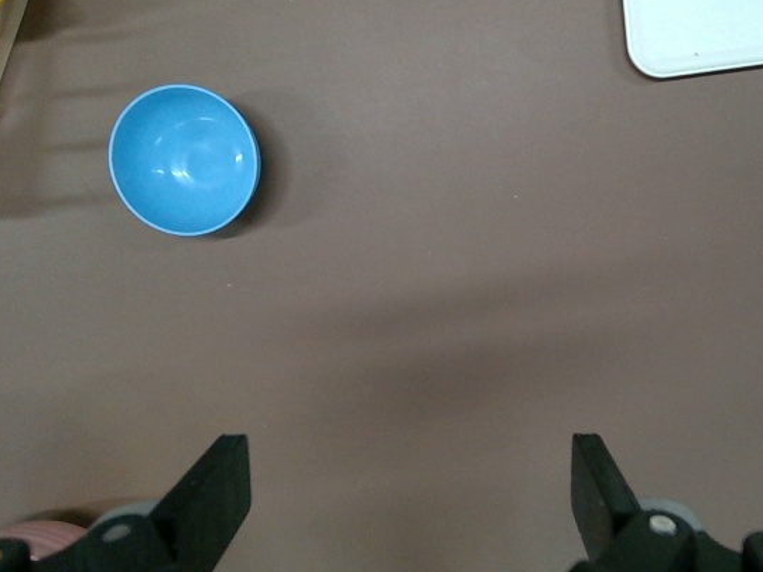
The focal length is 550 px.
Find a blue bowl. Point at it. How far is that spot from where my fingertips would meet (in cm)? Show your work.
Where the fingertips would meet: pixel (412, 446), depth: about 16.4 cm
Blue bowl: pixel (182, 149), depth: about 52.1 cm
Forward = object depth - fingertip depth = 52.1 - 16.4 = 35.7 cm
Right of the fingertips: about -24.2 cm
Down from the fingertips: about -14.9 cm
Straight-line distance = sqrt(forward^2 + right^2 + down^2) = sqrt(35.7^2 + (-24.2)^2 + (-14.9)^2) = 45.6 cm
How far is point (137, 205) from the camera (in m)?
0.494
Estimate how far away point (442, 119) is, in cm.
53.2
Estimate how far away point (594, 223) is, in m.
0.542
